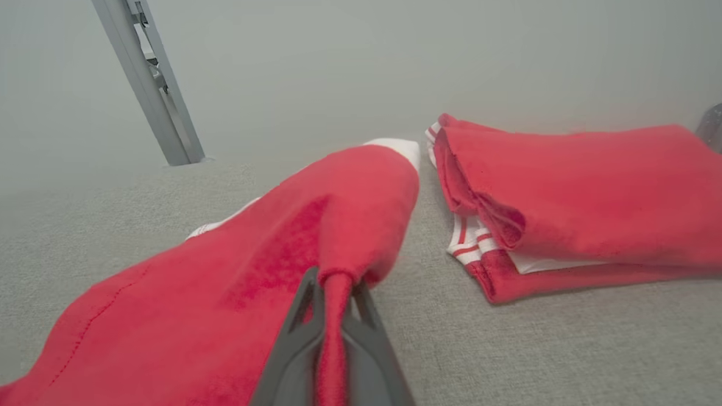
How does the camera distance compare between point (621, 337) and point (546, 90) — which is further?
point (546, 90)

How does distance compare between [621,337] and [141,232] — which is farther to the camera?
[141,232]

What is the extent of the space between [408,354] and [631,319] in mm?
111

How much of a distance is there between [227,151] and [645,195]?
0.615 meters

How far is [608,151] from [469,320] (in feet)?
0.543

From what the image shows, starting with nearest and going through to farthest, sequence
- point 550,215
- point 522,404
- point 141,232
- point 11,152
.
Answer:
point 522,404, point 550,215, point 141,232, point 11,152

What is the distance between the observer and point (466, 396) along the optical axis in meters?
0.151

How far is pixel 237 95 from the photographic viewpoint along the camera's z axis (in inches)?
24.43

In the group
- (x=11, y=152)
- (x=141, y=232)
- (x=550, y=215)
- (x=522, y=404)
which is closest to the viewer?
(x=522, y=404)

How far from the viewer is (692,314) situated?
0.181m

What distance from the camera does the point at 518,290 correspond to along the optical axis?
0.615 ft

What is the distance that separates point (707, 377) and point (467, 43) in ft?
1.822

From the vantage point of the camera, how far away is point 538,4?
0.586m

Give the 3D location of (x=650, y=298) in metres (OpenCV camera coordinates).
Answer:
(0.148, 0.049, 0.191)

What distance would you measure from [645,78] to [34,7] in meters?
0.966

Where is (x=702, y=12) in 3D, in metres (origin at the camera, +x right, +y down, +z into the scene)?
(0.522, -0.292, 0.605)

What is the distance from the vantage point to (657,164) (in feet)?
0.800

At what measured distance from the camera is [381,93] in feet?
2.100

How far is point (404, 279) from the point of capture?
208 millimetres

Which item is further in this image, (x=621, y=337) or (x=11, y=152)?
(x=11, y=152)

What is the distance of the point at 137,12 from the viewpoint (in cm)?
54.0

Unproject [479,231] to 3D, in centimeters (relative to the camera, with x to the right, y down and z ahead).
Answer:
(6.8, 1.7, 21.7)

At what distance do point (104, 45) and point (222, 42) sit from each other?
0.594 ft
